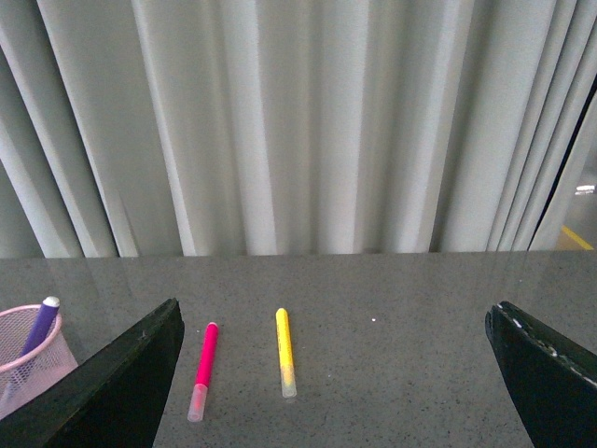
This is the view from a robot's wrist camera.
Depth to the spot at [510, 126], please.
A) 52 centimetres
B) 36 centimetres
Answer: A) 52 centimetres
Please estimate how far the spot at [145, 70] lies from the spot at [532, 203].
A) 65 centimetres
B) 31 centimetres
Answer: A) 65 centimetres
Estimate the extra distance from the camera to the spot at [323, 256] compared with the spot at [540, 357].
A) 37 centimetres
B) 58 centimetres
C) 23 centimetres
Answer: B) 58 centimetres
